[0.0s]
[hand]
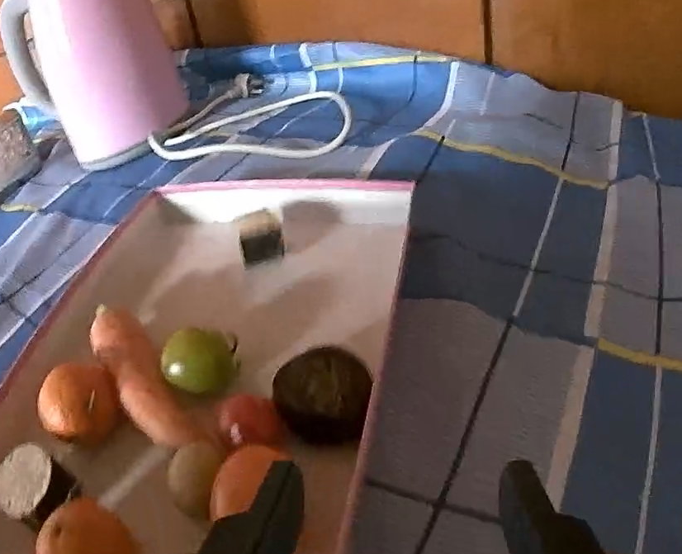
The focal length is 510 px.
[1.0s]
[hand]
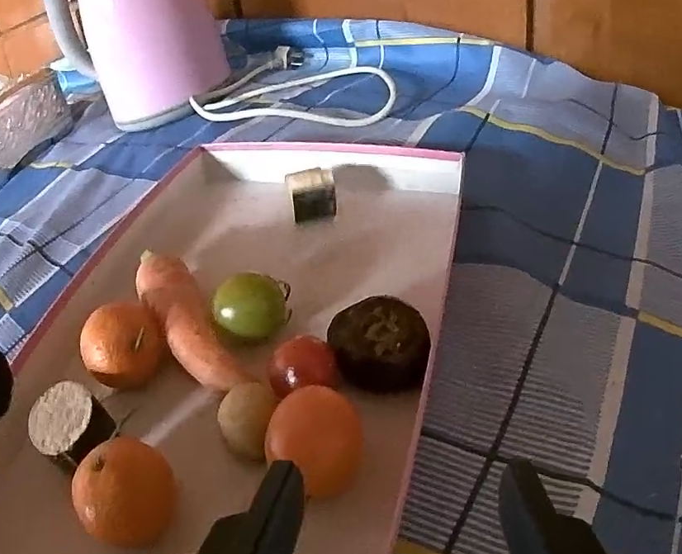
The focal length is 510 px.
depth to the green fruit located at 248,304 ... 21.9 cm
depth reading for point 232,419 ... 18.1 cm
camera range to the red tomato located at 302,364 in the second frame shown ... 19.2 cm
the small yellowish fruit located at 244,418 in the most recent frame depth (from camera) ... 18.0 cm
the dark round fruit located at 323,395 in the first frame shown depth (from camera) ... 19.5 cm
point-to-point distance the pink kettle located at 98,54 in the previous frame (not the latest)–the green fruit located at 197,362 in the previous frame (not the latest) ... 38.8 cm
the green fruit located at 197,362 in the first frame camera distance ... 21.5 cm
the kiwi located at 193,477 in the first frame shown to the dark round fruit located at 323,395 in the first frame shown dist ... 6.0 cm
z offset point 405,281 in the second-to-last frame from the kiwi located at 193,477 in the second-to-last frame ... 10.0 cm
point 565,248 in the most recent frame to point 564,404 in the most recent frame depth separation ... 8.2 cm
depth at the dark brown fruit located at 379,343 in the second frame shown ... 19.7 cm
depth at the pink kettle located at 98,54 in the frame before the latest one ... 43.4 cm
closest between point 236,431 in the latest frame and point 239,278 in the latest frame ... Point 236,431 in the latest frame
